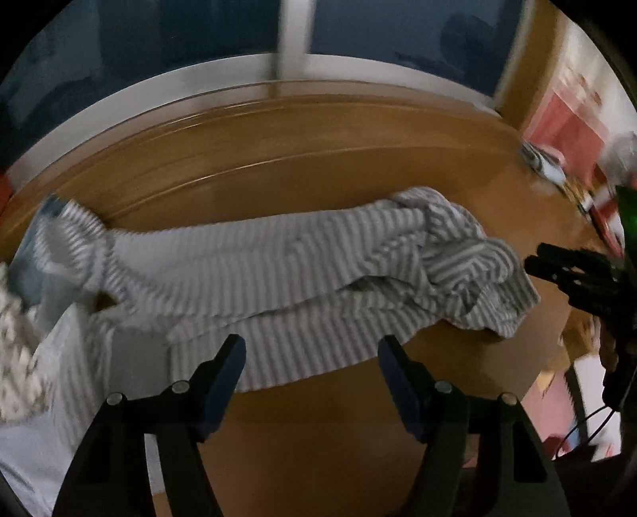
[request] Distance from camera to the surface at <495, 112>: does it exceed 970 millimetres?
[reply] no
